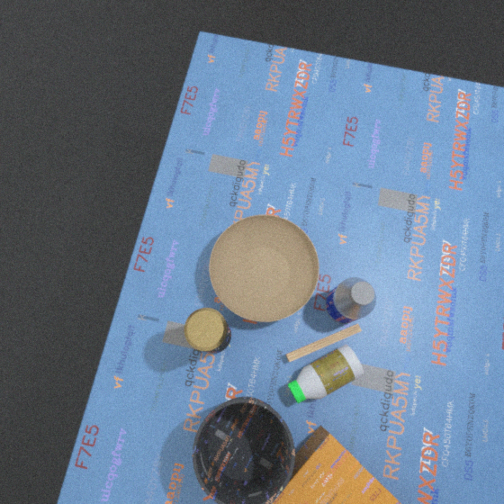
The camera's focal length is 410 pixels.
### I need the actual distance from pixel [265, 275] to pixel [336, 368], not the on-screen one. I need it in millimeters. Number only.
175

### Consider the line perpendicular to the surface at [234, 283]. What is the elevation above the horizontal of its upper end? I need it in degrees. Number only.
57

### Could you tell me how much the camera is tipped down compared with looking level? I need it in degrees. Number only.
75

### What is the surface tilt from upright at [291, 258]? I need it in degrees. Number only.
57

